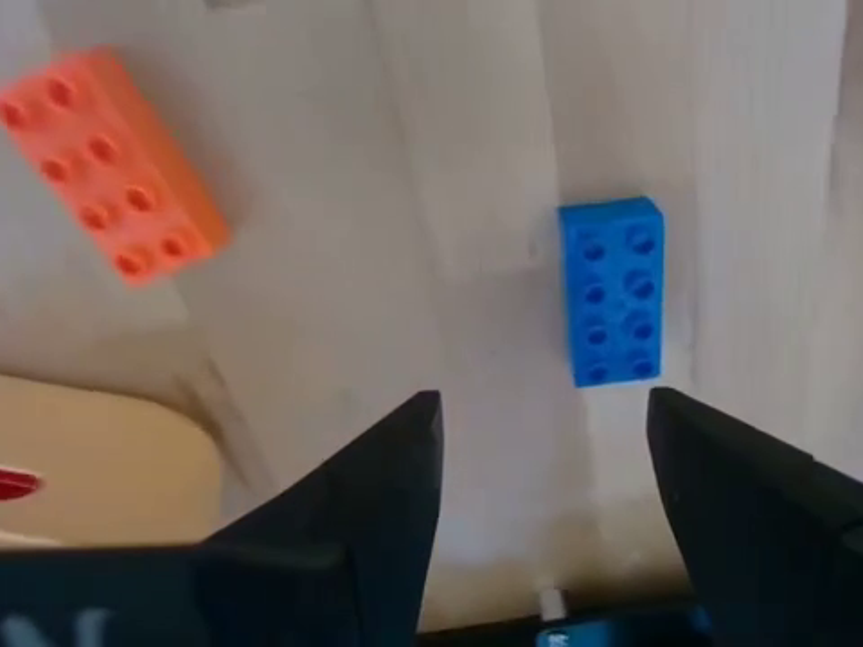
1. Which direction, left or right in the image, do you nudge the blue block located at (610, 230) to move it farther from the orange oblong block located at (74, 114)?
right
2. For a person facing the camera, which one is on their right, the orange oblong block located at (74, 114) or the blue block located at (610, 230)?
the orange oblong block
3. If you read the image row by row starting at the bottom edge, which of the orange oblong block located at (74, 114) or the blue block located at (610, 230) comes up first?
the blue block
